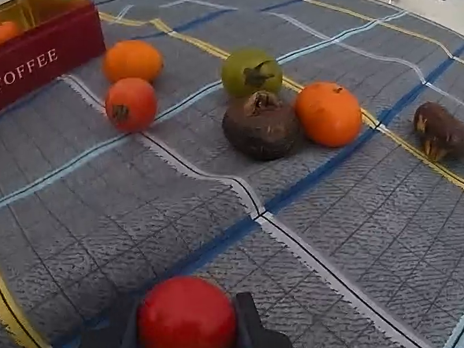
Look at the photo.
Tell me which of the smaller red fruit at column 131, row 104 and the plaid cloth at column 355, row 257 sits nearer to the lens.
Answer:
The plaid cloth is the nearer one.
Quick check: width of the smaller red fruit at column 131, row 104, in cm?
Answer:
Somewhere near 3.0 centimeters.
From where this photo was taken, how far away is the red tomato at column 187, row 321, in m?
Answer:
I'd estimate 0.099 meters.
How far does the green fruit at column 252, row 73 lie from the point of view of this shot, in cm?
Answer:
Maybe 19.5 centimeters.
